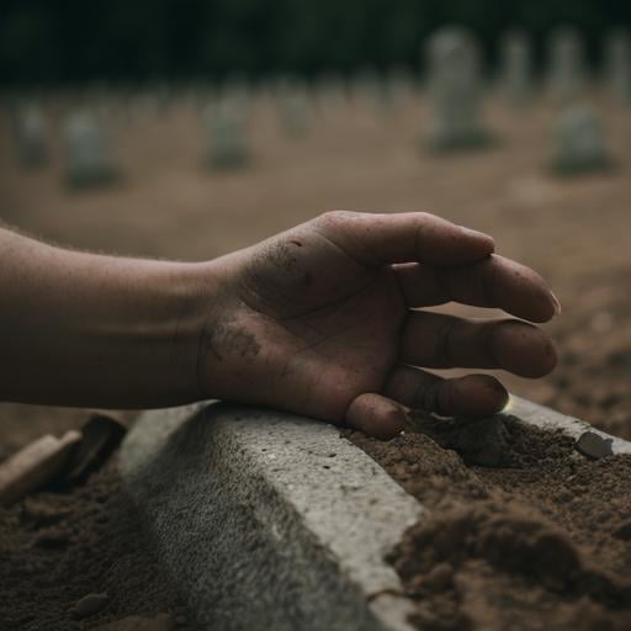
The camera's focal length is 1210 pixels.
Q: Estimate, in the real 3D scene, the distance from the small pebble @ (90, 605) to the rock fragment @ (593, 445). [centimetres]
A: 23.2 cm
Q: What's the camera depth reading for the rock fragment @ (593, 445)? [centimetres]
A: 54.2 cm
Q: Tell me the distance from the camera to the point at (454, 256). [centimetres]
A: 53.2 cm
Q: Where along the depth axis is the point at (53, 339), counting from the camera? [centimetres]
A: 54.9 cm
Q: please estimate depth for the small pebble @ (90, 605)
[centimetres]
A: 52.2 cm
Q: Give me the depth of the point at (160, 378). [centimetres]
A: 57.1 cm
